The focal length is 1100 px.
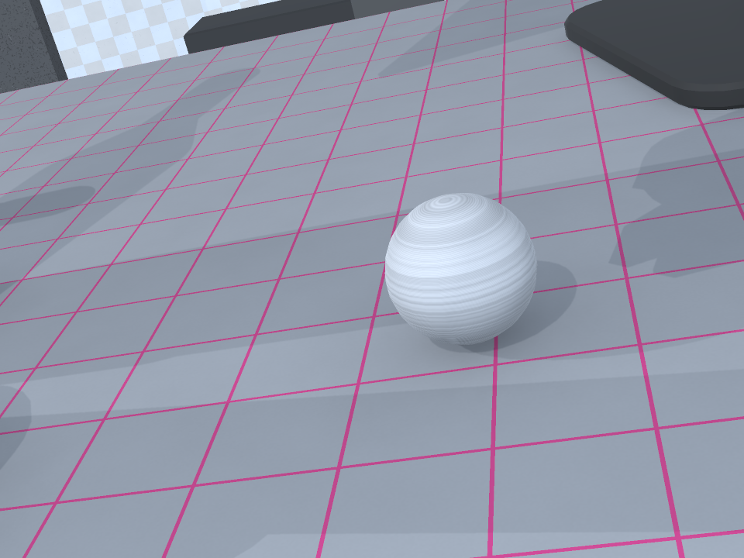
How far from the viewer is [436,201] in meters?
0.28

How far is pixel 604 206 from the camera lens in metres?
0.35

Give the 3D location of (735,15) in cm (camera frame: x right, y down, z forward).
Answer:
(15.5, -11.3, 47.0)

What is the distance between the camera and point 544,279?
1.039 feet

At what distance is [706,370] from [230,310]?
0.501 ft

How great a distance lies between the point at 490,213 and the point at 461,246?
13 millimetres

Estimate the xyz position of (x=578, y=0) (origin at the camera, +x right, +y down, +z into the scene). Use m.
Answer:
(0.112, -0.151, 0.596)

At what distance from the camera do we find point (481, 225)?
27.3 centimetres

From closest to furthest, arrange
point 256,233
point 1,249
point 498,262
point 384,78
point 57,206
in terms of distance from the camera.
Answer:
1. point 498,262
2. point 256,233
3. point 1,249
4. point 57,206
5. point 384,78

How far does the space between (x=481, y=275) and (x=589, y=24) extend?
0.28 meters

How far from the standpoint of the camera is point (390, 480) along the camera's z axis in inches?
9.74

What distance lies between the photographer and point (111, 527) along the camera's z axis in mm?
257

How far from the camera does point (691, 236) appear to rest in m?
0.32

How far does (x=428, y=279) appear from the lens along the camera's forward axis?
272 mm

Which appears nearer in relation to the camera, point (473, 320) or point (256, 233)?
point (473, 320)

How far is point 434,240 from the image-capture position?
0.27 meters

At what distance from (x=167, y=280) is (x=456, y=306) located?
143 millimetres

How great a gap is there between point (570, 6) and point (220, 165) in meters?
0.22

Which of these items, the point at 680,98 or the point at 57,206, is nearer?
the point at 680,98

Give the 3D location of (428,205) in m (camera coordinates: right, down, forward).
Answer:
(0.014, -0.019, 0.282)

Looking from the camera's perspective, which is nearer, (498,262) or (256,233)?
(498,262)

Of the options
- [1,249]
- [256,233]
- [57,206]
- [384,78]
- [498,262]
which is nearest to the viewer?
[498,262]
